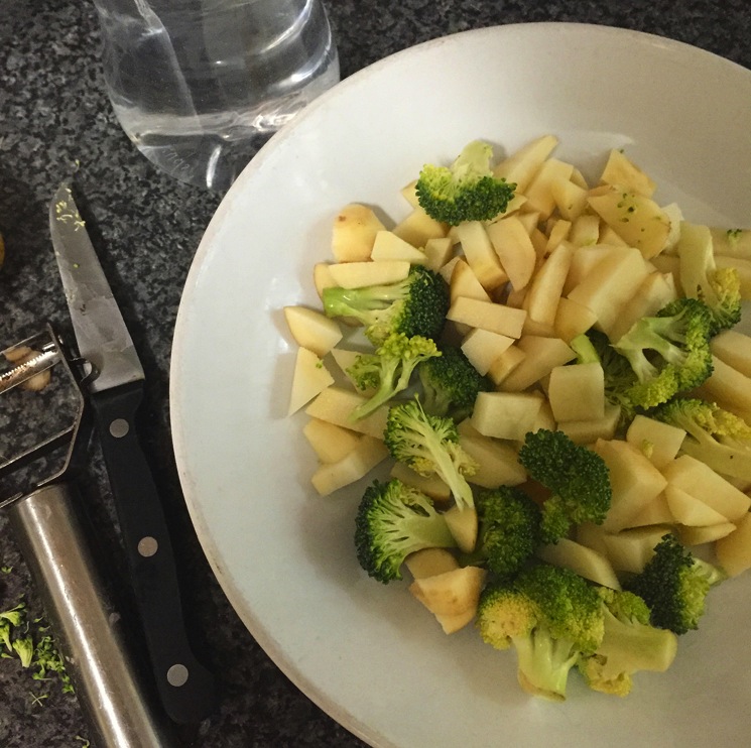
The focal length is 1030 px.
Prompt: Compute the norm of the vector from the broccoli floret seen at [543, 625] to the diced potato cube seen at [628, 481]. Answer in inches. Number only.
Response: 2.2

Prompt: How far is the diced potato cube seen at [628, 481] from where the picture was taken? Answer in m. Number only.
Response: 0.349

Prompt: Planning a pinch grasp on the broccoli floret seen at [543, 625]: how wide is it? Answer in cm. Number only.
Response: 4.4

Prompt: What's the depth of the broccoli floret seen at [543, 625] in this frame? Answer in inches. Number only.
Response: 13.6

